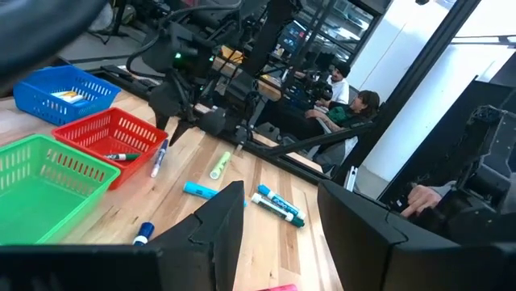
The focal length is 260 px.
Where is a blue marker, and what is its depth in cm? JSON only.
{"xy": [276, 199], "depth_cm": 57.4}
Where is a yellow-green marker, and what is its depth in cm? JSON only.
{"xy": [219, 166], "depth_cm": 57.6}
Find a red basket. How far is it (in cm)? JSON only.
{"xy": [108, 132], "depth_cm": 48.5}
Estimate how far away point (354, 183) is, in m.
0.767
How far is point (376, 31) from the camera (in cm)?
358.2
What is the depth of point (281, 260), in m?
0.433
